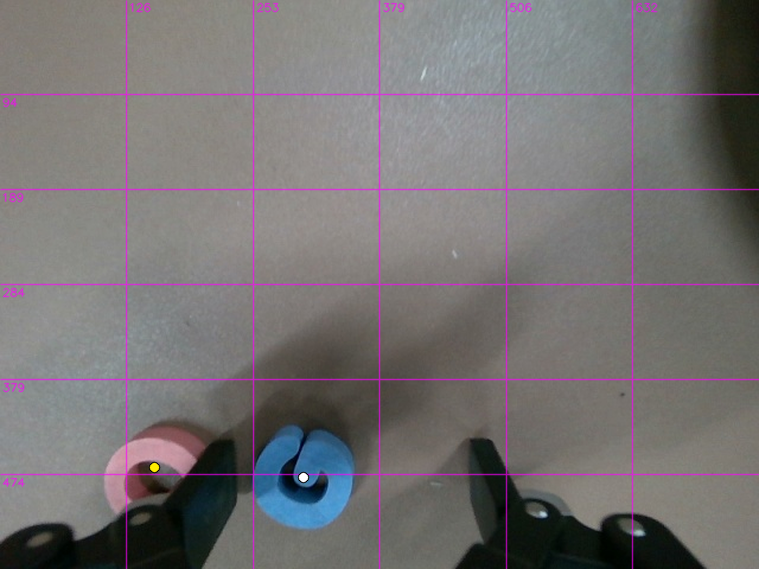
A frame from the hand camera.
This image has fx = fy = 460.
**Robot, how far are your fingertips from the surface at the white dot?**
2.5 cm

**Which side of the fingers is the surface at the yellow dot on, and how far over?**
left: 6.5 cm

